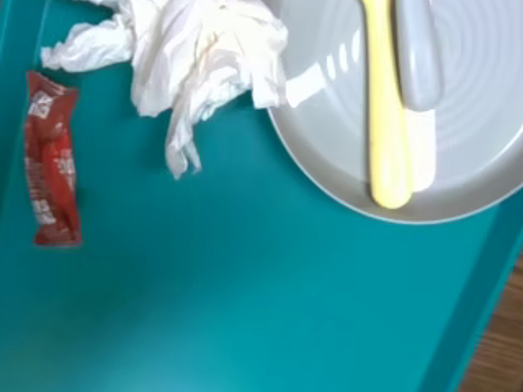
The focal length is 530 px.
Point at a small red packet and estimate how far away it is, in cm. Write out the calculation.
Position in the image: (53, 100)
Edges: (50, 80), (54, 245)
Size in the image = sqrt((54 - 50)^2 + (245 - 80)^2) = 165 px
True size ≈ 8.2 cm
Depth = focal length * true size / size in the image = 530 * 8.2 / 165 = 26.3 cm
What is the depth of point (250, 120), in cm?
28.4
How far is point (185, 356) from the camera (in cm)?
32.2
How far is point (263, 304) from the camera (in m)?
0.318
